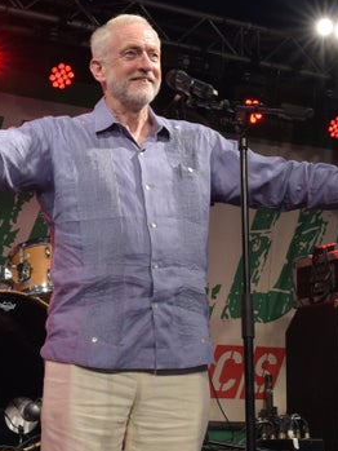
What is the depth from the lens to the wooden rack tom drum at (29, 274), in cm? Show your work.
Edges: (44, 241), (44, 300)
True size parallel to the image plane ~ 36.0 cm
Size in the image = 300 - 241 = 59 px
Focal length ~ 830 px
Depth = focal length * true size / size in the image = 830 * 36.0 / 59 = 506.4 cm
